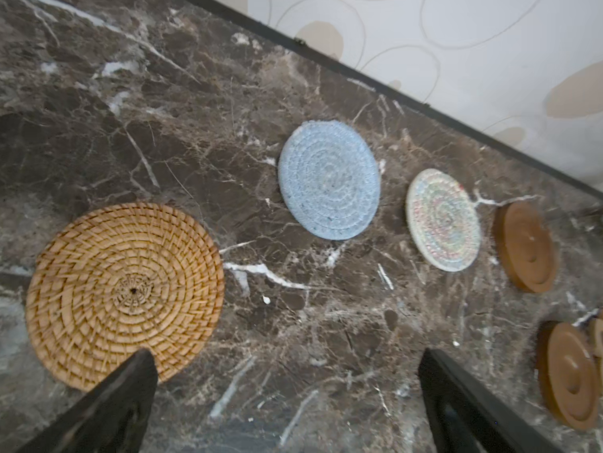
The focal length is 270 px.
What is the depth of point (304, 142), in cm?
23.9
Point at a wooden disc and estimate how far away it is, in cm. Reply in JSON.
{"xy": [521, 234], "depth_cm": 34.2}
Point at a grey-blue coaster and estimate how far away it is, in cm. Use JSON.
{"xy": [327, 166], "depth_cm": 24.4}
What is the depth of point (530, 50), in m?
0.293
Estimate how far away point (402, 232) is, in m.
0.273
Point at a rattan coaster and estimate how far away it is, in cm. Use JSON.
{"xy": [128, 284], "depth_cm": 16.7}
